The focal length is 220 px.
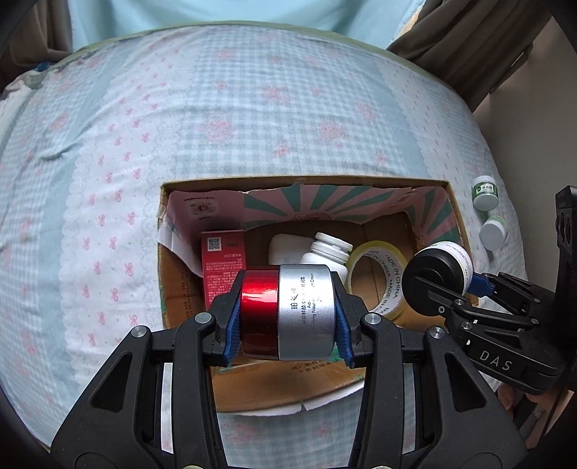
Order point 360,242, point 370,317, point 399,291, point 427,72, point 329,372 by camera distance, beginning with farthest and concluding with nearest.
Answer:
point 427,72 → point 360,242 → point 399,291 → point 329,372 → point 370,317

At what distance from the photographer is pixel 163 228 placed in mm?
139

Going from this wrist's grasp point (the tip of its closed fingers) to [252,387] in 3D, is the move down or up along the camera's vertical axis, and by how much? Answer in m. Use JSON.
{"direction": "down", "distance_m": 0.098}

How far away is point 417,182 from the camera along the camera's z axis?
0.695 feet

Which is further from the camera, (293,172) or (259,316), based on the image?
(293,172)

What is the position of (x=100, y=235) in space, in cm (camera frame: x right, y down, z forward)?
(-23.1, 1.7, 20.1)

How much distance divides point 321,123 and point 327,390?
340mm

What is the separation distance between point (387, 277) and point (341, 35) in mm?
653

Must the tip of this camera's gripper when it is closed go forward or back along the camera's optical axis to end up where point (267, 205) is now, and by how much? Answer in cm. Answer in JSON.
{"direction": "forward", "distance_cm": 7.2}

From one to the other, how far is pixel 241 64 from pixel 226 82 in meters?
0.066

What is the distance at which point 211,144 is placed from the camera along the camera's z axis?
271 mm

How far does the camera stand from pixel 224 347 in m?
0.065

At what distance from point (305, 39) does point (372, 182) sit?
45.3 centimetres

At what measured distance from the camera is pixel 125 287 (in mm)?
194

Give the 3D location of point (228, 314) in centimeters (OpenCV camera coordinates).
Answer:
(-2.3, 3.7, 7.9)

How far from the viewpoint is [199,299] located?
0.193m

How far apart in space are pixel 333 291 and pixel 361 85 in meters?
0.451

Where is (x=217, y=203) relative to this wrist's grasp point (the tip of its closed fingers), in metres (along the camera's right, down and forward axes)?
(-0.060, -0.049, 0.051)

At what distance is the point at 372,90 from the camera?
1.295 ft

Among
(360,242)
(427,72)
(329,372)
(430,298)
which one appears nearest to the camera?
(430,298)

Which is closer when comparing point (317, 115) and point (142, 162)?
point (142, 162)

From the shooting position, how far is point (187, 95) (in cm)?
28.7

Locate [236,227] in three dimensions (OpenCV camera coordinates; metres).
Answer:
(-0.055, 0.007, 0.230)

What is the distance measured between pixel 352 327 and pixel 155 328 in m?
0.220

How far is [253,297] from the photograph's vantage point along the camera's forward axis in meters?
0.092

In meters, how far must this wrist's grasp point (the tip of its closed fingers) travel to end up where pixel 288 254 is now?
0.105

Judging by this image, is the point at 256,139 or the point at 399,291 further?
the point at 256,139
